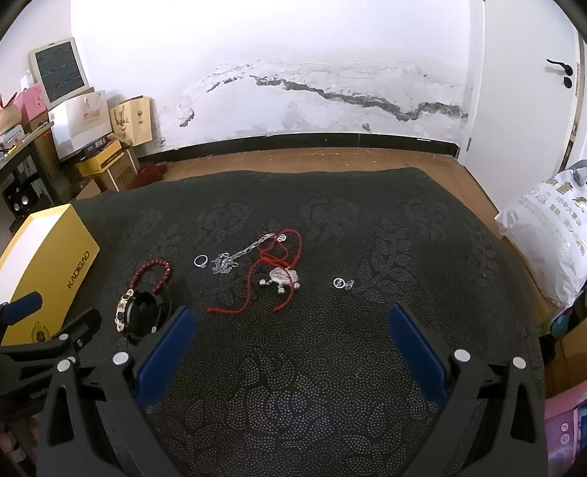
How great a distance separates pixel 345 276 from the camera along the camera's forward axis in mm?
267

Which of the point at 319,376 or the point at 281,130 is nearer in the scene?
the point at 319,376

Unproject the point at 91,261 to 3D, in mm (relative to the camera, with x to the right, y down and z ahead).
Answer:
(-349, 39, 298)

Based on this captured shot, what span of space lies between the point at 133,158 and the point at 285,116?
1.07 metres

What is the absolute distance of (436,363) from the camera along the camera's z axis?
6.3cm

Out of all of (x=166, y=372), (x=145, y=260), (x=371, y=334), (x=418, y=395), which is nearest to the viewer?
(x=166, y=372)

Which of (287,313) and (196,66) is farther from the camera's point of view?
(196,66)

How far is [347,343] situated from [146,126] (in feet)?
5.68

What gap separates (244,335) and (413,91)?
164.7 centimetres

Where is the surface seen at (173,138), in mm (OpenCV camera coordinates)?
(-866, -726, 1450)

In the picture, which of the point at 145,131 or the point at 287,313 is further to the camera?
the point at 145,131

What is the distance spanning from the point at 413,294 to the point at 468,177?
1.53 m

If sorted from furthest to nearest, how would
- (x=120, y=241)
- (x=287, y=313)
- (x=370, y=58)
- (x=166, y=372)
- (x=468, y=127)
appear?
(x=468, y=127)
(x=370, y=58)
(x=120, y=241)
(x=287, y=313)
(x=166, y=372)

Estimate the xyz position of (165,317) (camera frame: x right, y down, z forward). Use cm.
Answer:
(-13.8, 8.5, 21.9)

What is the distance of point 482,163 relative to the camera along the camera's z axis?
3.618 ft

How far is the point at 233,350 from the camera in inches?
8.32

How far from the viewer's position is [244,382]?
0.19 m

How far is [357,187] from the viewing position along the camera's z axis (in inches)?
15.53

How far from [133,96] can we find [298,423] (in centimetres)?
192.2

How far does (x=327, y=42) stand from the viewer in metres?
1.02

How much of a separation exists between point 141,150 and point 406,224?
6.263ft

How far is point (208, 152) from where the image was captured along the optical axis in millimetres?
1545

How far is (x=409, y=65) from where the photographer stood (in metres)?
1.06
